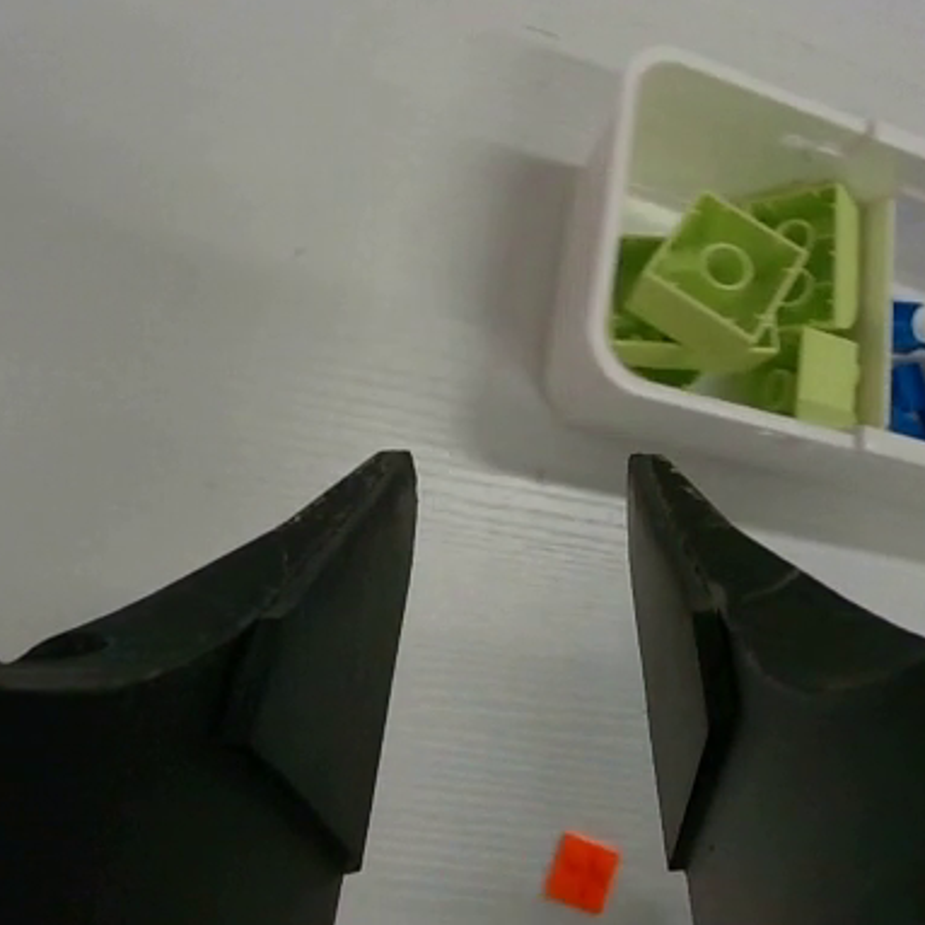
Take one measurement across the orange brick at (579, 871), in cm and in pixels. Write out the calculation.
Physical size: about 1.7 cm
Edges: (554, 864), (612, 882)
Size in the image = sqrt((612 - 554)^2 + (882 - 864)^2) = 61 px
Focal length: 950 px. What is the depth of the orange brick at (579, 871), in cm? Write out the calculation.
Distance from the camera = focal length * physical size / size in the image = 950 * 1.7 / 61 = 26.5 cm
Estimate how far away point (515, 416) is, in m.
0.275
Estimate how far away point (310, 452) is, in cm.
25.1
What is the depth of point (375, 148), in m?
0.281
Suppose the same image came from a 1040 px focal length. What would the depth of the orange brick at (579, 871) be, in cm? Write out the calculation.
Distance from the camera = focal length * physical size / size in the image = 1040 * 1.7 / 61 = 29.0 cm
